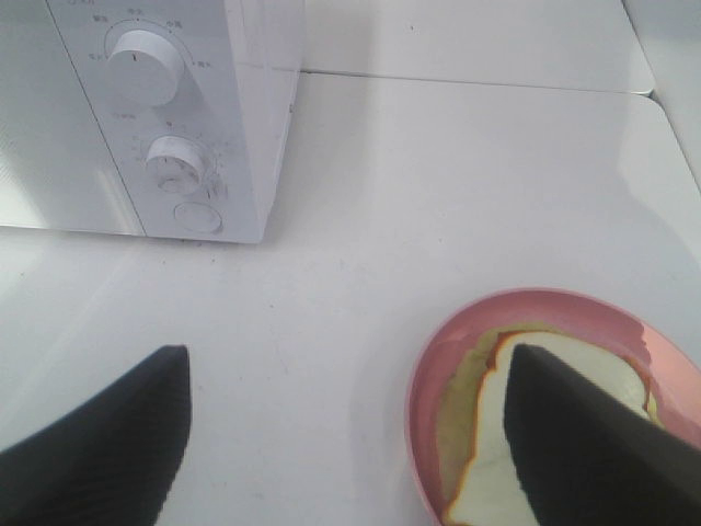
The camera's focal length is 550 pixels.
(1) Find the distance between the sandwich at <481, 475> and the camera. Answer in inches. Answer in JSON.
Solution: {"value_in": 12.2}
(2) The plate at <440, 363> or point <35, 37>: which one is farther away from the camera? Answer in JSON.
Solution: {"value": "plate at <440, 363>"}
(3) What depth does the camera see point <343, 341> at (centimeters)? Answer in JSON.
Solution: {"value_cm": 40.7}
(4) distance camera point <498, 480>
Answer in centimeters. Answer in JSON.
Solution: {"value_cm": 30.7}
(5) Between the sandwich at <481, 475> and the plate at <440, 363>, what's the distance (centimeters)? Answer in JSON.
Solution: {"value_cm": 8.8}
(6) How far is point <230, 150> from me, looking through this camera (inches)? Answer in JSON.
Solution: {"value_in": 14.0}
